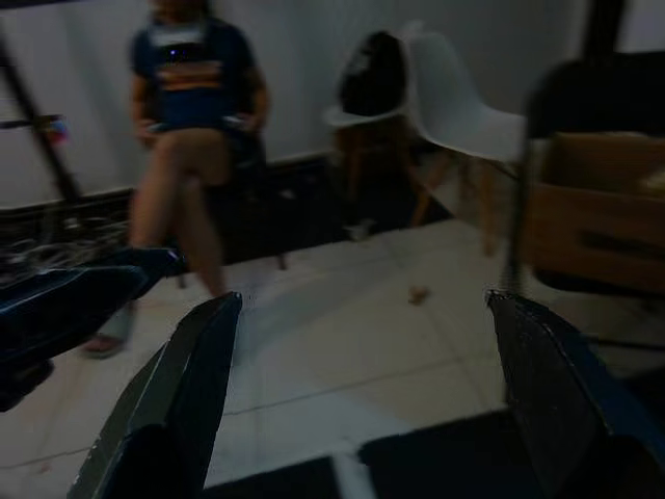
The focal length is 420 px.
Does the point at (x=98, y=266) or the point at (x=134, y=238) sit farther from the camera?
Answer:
point at (x=134, y=238)
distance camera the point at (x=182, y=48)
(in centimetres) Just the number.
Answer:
132.1
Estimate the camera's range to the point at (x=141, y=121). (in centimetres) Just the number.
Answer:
142.8
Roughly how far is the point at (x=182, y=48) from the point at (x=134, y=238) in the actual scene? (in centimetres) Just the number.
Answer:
65.1
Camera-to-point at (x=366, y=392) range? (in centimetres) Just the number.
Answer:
103.7
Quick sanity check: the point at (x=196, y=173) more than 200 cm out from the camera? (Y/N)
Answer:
N.
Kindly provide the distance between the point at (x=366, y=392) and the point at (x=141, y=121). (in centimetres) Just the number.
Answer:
113.6
